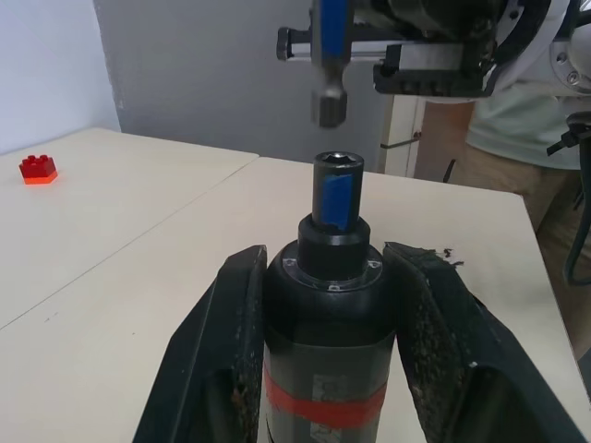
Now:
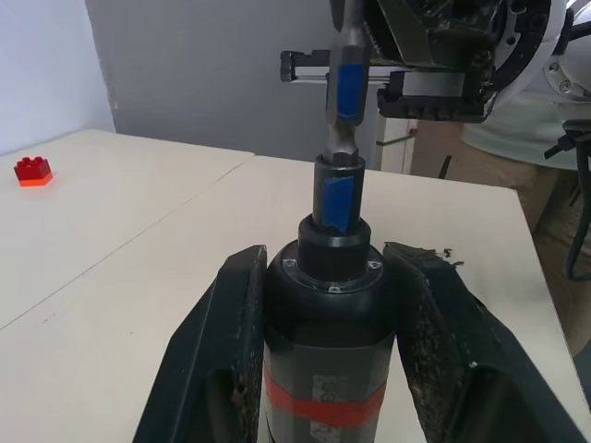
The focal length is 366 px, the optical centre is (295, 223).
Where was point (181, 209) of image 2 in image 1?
[184, 208]
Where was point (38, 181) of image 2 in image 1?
[42, 179]
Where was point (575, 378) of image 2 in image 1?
[579, 382]
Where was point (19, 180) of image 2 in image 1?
[24, 178]
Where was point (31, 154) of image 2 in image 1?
[37, 152]
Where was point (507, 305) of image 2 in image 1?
[510, 308]
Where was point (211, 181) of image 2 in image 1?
[214, 181]
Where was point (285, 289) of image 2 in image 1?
on the gripper
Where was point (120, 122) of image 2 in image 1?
[125, 121]
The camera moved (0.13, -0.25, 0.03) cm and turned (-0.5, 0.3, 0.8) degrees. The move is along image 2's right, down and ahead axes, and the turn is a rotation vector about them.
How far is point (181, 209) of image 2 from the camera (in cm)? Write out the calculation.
In image 1: (184, 208)
Lens distortion: small
Without the rotation = (184, 208) rotated by (0.5, -0.3, -0.8) degrees = (182, 206)
Shift in y = 206 − 209 = -3 px, too small to triangulate
Estimated depth ≈ 40.8 cm
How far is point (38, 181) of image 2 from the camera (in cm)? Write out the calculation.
In image 1: (42, 179)
Lens distortion: small
Without the rotation = (42, 179) rotated by (0.5, -0.3, -0.8) degrees = (38, 179)
Shift in y = 179 − 181 = -2 px, too small to triangulate
Estimated depth ≈ 46.3 cm
